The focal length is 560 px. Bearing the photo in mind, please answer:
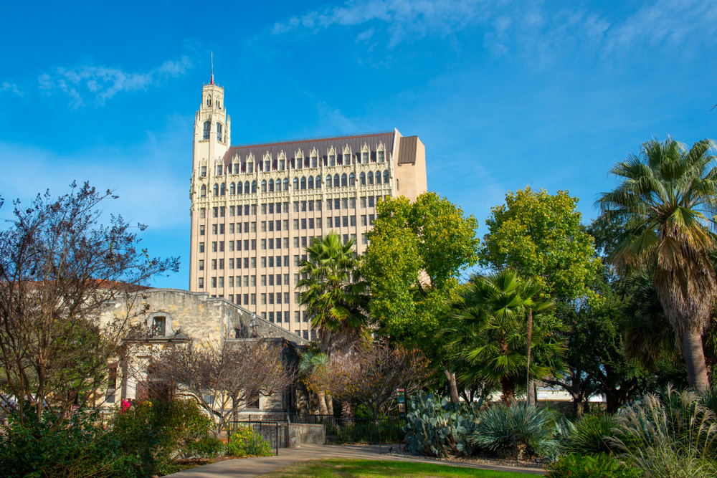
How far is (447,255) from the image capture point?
2995cm

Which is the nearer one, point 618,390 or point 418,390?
point 418,390

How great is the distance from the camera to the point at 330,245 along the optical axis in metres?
31.4

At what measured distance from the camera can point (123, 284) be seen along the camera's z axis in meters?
13.7

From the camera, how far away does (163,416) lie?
15625mm

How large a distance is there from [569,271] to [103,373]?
2176 centimetres

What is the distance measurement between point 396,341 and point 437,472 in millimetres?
17308

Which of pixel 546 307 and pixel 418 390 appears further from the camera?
pixel 418 390

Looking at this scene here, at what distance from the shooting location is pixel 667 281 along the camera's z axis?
16.4 metres

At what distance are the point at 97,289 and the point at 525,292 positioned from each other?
1345 centimetres

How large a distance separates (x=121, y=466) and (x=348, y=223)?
68.7 metres

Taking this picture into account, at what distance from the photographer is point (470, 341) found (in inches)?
786

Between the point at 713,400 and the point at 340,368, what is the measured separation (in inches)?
718

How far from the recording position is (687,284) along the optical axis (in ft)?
52.8

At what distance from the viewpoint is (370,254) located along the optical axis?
3009 centimetres

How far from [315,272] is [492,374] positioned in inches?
563

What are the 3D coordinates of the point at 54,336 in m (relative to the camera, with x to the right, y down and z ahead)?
(-6.71, 2.15, 12.34)

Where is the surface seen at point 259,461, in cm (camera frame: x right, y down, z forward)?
(-270, 605, 1520)

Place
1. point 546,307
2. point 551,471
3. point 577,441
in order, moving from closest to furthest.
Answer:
point 551,471 → point 577,441 → point 546,307

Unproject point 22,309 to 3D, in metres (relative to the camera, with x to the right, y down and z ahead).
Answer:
(-6.75, 1.41, 11.23)

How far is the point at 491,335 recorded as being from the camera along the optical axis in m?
19.4

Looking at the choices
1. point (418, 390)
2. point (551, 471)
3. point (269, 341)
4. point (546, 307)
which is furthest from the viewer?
point (269, 341)

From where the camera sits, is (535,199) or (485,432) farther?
(535,199)
